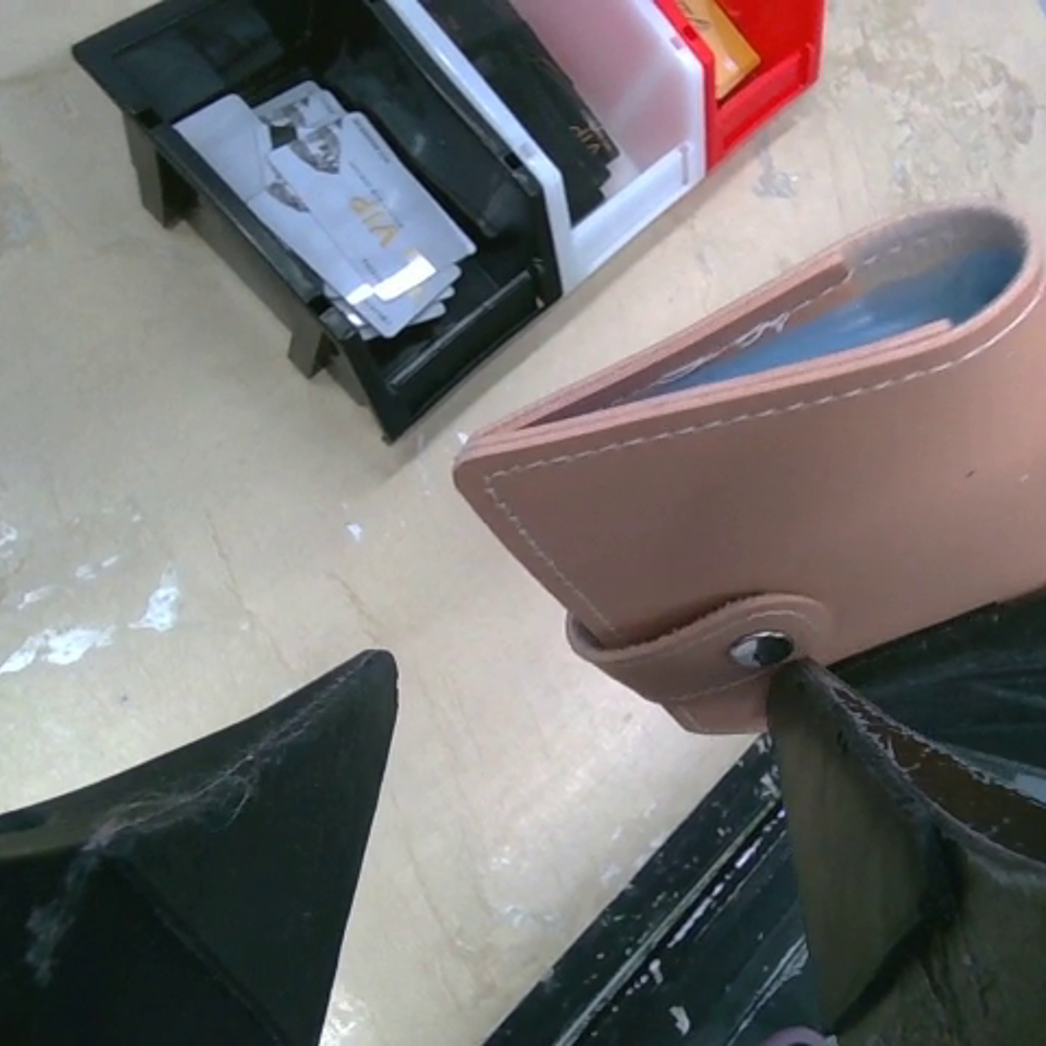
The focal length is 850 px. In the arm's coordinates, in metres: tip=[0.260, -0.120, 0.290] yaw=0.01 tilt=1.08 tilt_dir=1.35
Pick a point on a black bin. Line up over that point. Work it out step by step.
Black bin: pixel (171, 59)
Spot straight below the gripper: (587, 673)
Error right in the image: about -0.105 m
Error up in the image: about 0.250 m
Image right, in the arm's axes = (cos(yaw), sin(yaw)) = (cos(0.01), sin(0.01)) = (1.000, 0.010)
Image up, in the arm's axes = (-sin(yaw), cos(yaw)) = (-0.010, 1.000)
Move = error right * image right + error up * image up = -0.105 * (1.000, 0.010) + 0.250 * (-0.010, 1.000) = (-0.107, 0.249) m
New position = tip + move = (0.260, -0.120) + (-0.107, 0.249) = (0.153, 0.129) m
Distance to move = sqrt((-0.107)^2 + 0.249^2) = 0.271 m
Already lined up (within 0.02 m)? 0.271 >= 0.02, so no
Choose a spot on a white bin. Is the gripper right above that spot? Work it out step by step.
White bin: pixel (635, 70)
Spot straight below the gripper: (587, 673)
Error right in the image: about 0.105 m
Error up in the image: about 0.321 m
Image right, in the arm's axes = (cos(yaw), sin(yaw)) = (cos(0.01), sin(0.01)) = (1.000, 0.010)
Image up, in the arm's axes = (-sin(yaw), cos(yaw)) = (-0.010, 1.000)
Move = error right * image right + error up * image up = 0.105 * (1.000, 0.010) + 0.321 * (-0.010, 1.000) = (0.102, 0.322) m
New position = tip + move = (0.260, -0.120) + (0.102, 0.322) = (0.362, 0.202) m
Distance to move = sqrt(0.102^2 + 0.322^2) = 0.338 m
Lined up (within 0.02 m)? 0.338 >= 0.02, so no
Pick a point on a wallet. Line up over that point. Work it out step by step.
Wallet: pixel (824, 473)
Spot straight below the gripper: (587, 673)
Error right in the image: about 0.006 m
Error up in the image: about 0.022 m
Image right, in the arm's axes = (cos(yaw), sin(yaw)) = (cos(0.01), sin(0.01)) = (1.000, 0.010)
Image up, in the arm's axes = (-sin(yaw), cos(yaw)) = (-0.010, 1.000)
Move = error right * image right + error up * image up = 0.006 * (1.000, 0.010) + 0.022 * (-0.010, 1.000) = (0.006, 0.022) m
New position = tip + move = (0.260, -0.120) + (0.006, 0.022) = (0.266, -0.098) m
Distance to move = sqrt(0.006^2 + 0.022^2) = 0.023 m
Already lined up (within 0.02 m)? 0.023 >= 0.02, so no
